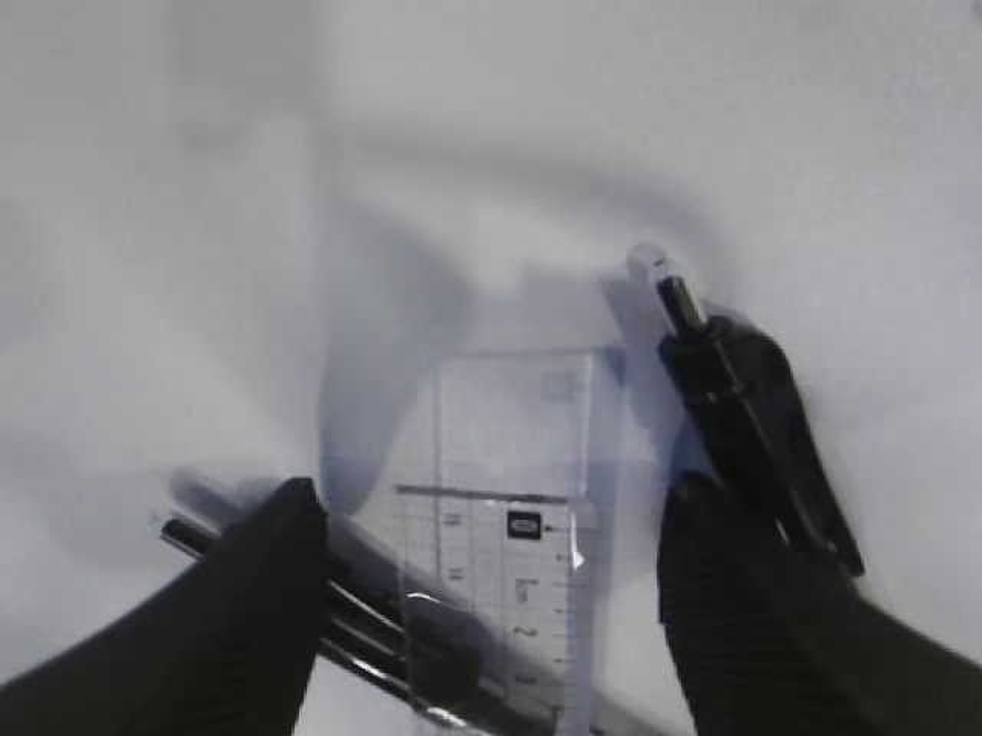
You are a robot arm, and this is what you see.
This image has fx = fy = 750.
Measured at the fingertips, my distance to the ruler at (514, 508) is 15 mm.
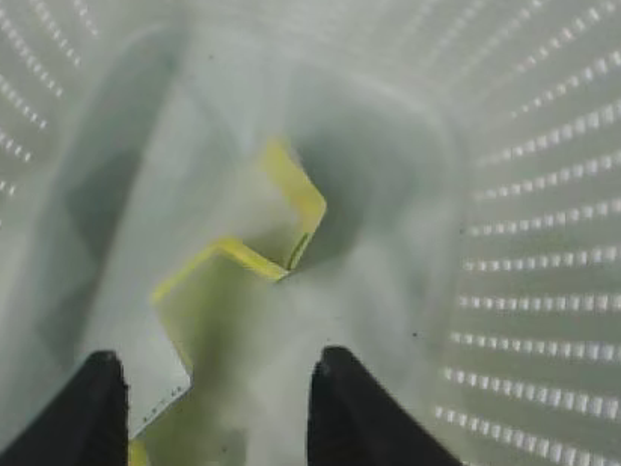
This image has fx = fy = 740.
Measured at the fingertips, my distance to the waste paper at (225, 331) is 94 mm.
